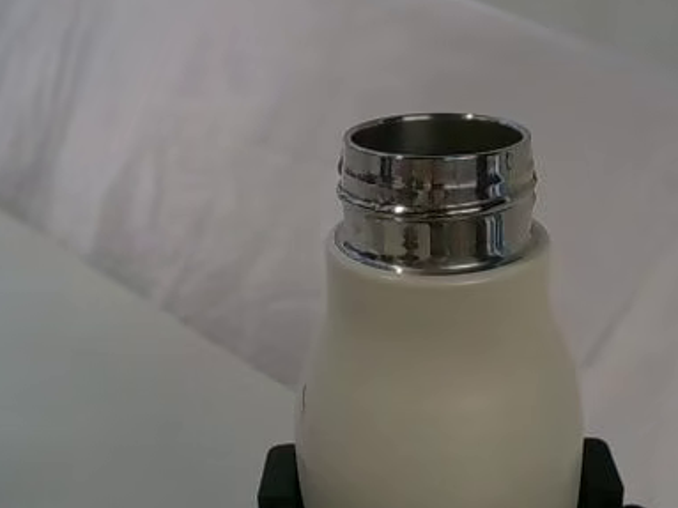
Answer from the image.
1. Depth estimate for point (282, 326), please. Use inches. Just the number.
23.9
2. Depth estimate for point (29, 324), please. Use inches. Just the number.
19.8
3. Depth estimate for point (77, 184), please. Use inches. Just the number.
27.1
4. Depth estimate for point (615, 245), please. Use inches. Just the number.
18.1
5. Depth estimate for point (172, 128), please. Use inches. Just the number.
24.7
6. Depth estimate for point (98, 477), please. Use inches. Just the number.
15.5
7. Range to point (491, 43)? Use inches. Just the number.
19.1
